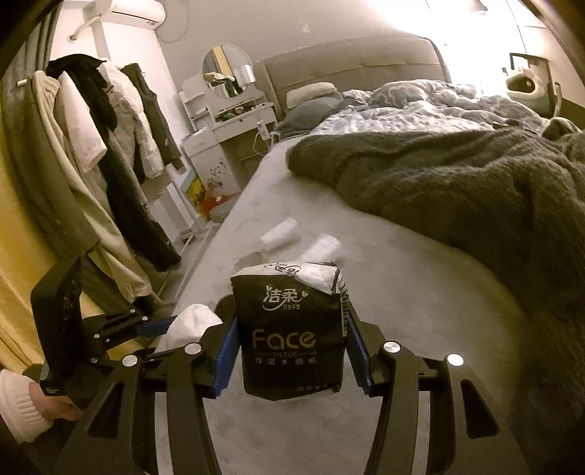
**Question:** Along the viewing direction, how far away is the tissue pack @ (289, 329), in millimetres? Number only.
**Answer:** 100

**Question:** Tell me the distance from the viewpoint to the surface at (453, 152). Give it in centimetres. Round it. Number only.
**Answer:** 26

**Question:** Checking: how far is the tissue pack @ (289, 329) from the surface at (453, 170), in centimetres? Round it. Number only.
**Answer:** 23

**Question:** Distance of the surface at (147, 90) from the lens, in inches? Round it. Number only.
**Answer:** 30

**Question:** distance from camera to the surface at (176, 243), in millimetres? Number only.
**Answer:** 1420

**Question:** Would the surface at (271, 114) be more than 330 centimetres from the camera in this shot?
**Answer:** no

